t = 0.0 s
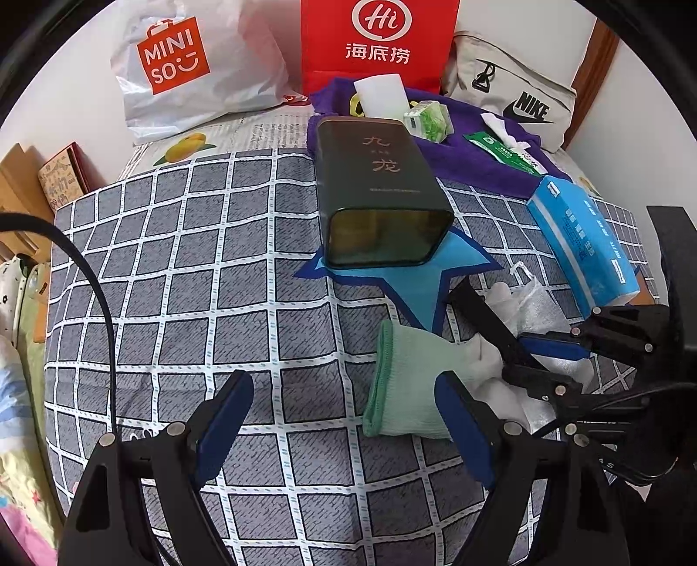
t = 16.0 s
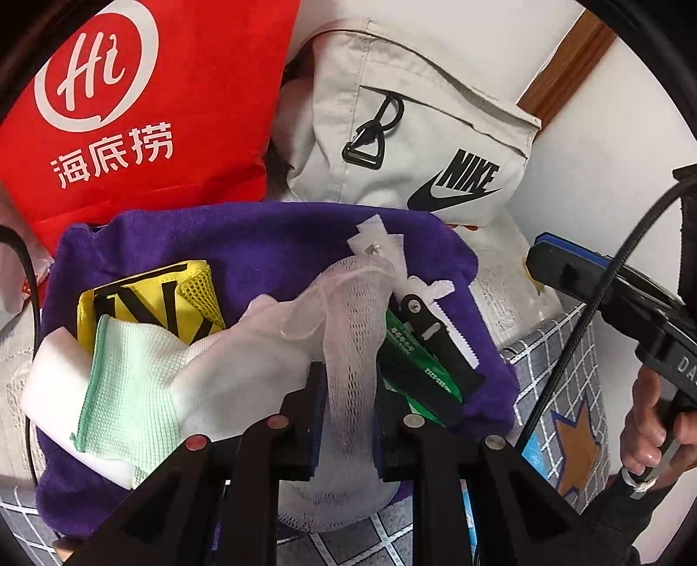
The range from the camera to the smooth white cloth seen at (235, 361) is 3.6 in.
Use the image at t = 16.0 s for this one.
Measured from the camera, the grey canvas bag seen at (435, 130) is 7.0 in away.
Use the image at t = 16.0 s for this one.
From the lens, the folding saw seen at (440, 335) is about 7.7 in away.
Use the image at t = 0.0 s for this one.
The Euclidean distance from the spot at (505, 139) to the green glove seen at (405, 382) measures 16.0 in.
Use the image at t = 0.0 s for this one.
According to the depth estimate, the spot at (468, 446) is 2.9 in from the camera.
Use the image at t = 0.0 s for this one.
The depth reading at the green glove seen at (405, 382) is 5.8 in.
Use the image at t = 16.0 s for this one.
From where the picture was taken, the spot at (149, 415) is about 3.1 in away.
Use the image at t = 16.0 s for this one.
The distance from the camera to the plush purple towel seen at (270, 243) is 7.6 in.
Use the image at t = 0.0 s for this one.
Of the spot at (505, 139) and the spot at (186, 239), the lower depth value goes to the spot at (186, 239).
